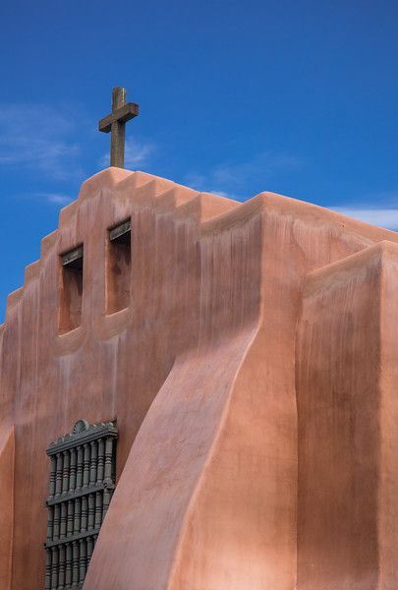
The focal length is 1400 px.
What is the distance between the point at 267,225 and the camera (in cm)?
1472

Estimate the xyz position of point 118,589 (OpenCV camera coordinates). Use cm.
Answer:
(-81, 298, 1412)

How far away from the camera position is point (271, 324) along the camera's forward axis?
14.5 metres

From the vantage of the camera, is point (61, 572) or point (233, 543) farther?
point (61, 572)

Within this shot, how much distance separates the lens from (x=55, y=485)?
678 inches

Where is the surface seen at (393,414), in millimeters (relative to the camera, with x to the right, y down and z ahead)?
(1853, 1137, 13297)

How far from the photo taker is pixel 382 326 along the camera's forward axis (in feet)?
44.3

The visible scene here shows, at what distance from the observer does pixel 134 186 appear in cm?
1714

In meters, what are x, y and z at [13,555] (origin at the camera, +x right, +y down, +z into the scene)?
(-2.40, 3.35, 18.02)

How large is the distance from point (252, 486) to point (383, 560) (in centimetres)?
165

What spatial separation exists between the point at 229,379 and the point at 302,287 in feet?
4.44

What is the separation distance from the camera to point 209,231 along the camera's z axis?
51.0ft

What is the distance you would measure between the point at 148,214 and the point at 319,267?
2.74 meters

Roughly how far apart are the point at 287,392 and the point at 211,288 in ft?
5.26

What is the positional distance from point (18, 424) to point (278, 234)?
219 inches

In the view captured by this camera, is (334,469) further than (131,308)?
No

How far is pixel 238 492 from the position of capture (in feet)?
45.3

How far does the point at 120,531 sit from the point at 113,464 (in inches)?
69.8

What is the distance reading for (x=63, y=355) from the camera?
58.8 ft

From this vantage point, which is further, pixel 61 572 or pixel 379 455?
pixel 61 572

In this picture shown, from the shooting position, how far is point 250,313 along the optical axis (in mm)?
14609
